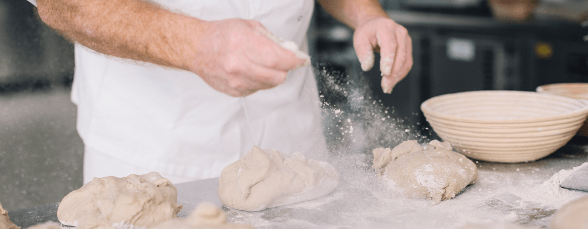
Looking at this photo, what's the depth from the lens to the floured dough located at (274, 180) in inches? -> 34.1 inches.
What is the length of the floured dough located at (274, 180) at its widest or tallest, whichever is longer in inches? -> 6.7 inches.
